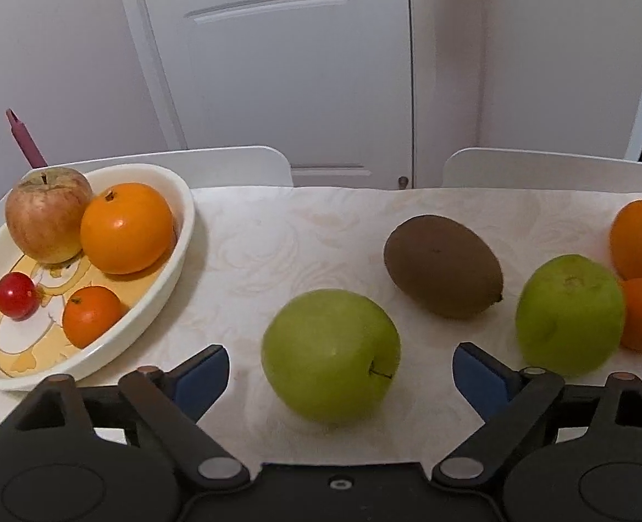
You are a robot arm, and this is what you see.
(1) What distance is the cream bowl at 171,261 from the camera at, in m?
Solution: Close to 0.207 m.
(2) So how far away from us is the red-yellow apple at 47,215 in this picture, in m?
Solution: 0.225 m, roughly.
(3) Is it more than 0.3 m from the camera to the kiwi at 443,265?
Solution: no
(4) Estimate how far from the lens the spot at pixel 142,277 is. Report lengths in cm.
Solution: That's 24.2 cm.
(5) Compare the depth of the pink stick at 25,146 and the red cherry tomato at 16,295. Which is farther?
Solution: The pink stick is further.
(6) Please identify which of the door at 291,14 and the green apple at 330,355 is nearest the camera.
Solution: Going with the green apple.
